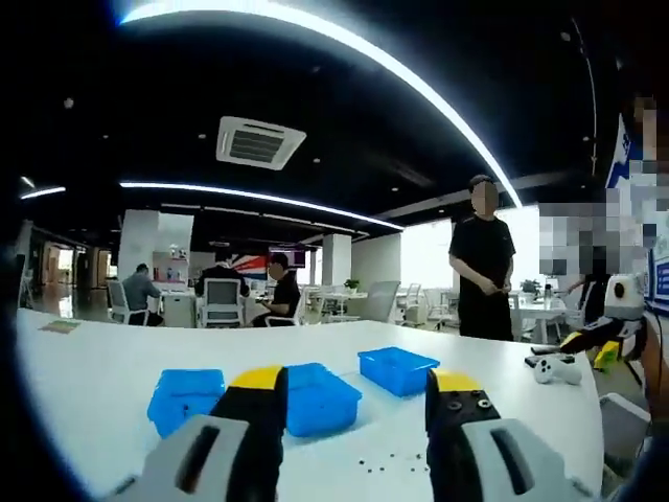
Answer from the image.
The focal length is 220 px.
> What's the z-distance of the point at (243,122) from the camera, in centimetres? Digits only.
159.7
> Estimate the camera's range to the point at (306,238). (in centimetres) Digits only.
555.9
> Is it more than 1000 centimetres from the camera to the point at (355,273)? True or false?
False.
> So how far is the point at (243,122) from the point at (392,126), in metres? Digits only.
1.565
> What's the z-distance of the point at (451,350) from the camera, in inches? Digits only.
25.8
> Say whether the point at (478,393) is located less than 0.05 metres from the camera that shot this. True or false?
False.
